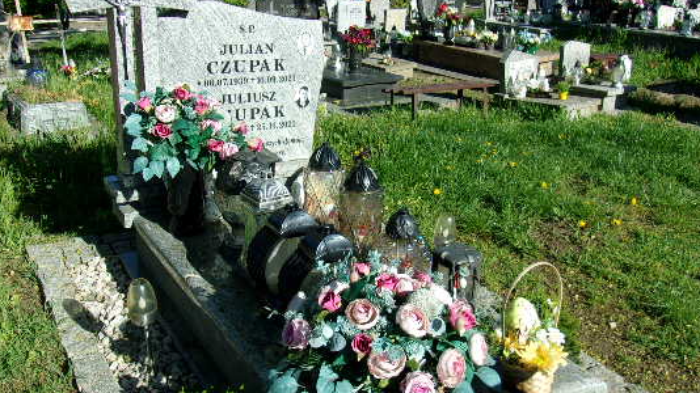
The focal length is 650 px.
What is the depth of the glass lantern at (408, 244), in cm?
242.0
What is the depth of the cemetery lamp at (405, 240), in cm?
242.0
